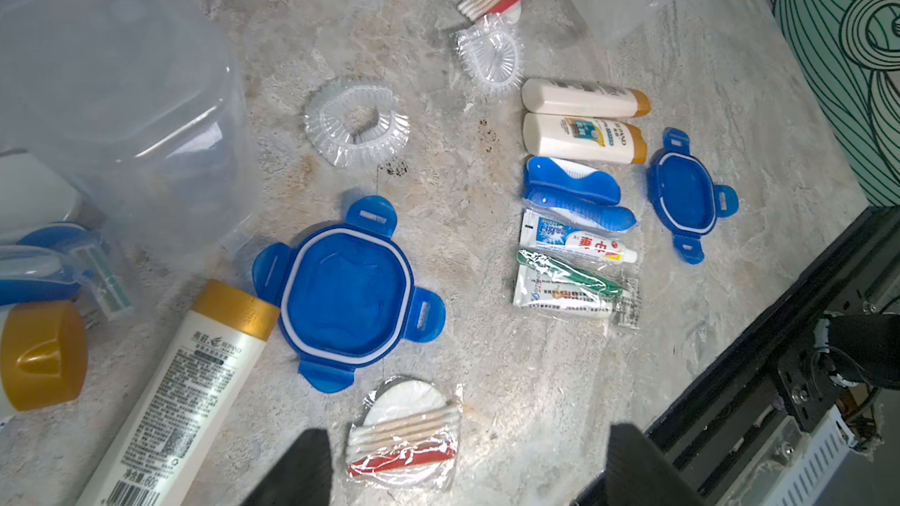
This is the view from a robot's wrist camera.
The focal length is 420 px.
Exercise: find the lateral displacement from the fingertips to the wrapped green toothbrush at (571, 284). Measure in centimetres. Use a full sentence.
The lateral shift required before the jaws line up with the wrapped green toothbrush at (571, 284) is 8.5 cm to the right.
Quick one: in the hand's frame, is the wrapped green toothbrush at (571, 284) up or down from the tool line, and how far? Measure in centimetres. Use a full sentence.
For the arm to point straight at the wrapped green toothbrush at (571, 284), its up/down shift in the end effector's frame is 12.5 cm down.
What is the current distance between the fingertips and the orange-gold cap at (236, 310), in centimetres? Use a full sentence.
The separation between the fingertips and the orange-gold cap at (236, 310) measures 18.1 cm.
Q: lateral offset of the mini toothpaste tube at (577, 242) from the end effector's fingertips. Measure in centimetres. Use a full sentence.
To line the gripper up with the mini toothpaste tube at (577, 242), it needs to move 9.4 cm to the right.
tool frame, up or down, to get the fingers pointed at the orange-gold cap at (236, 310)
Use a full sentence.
For pointing at the orange-gold cap at (236, 310), the required vertical shift in the gripper's frame is down.
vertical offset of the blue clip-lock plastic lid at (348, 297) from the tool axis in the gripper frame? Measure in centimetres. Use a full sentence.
For the arm to point straight at the blue clip-lock plastic lid at (348, 297), its up/down shift in the end effector's frame is 8.5 cm down.
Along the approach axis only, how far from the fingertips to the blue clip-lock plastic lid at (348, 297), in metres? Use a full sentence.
Counting only the direction the gripper points, the blue clip-lock plastic lid at (348, 297) is ahead of the jaw tips by 0.152 m.
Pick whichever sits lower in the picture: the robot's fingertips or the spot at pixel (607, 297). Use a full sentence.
The robot's fingertips are lower in the picture.
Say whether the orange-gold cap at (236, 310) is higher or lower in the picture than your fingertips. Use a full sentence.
In the picture, the orange-gold cap at (236, 310) appears higher than the fingertips.
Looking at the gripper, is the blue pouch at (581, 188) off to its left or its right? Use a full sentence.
With respect to the fingers, the blue pouch at (581, 188) is located on the right.
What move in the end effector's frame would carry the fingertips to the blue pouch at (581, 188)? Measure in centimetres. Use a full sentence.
In the gripper's frame, the offset from the fingertips to the blue pouch at (581, 188) is 9.8 cm to the right, 6.7 cm down and 26.7 cm forward.
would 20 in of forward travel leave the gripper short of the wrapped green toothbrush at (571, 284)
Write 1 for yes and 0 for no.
0
